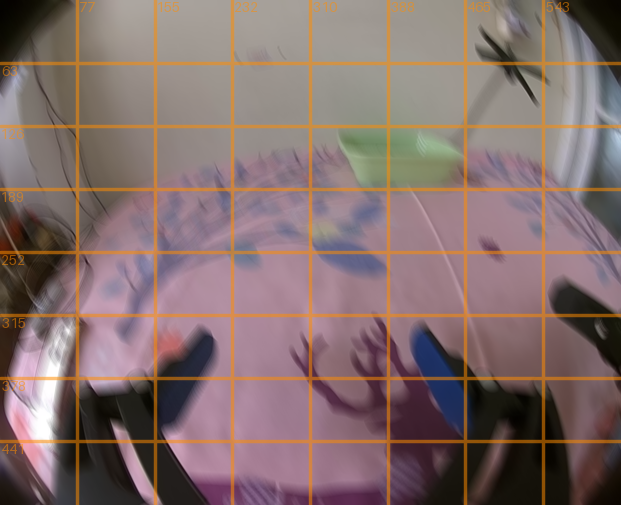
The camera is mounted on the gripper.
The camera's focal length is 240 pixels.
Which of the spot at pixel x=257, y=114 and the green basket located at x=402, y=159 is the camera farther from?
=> spot at pixel x=257, y=114
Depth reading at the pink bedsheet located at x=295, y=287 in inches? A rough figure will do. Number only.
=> 7
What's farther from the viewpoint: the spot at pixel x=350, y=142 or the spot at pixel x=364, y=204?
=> spot at pixel x=350, y=142
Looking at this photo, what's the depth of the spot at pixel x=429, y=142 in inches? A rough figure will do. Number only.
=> 14
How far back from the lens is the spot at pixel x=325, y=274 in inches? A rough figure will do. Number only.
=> 8
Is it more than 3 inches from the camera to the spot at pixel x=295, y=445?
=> yes
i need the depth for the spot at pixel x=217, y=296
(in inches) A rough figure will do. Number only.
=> 7
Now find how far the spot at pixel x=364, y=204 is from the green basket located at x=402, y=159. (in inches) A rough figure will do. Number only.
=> 3
